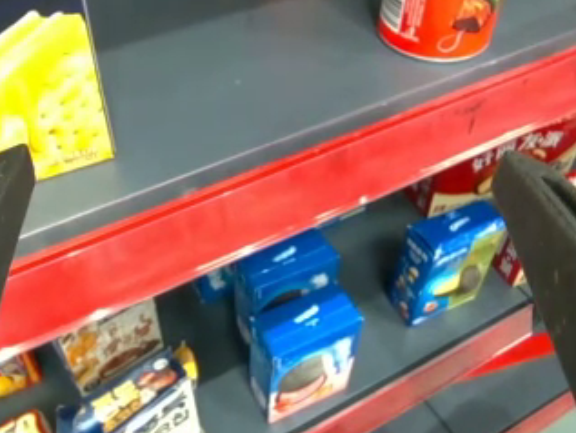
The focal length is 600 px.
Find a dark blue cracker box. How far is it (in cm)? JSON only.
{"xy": [307, 330], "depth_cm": 52.2}
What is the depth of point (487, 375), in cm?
92.9
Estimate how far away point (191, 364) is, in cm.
47.5
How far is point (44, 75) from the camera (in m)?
0.24
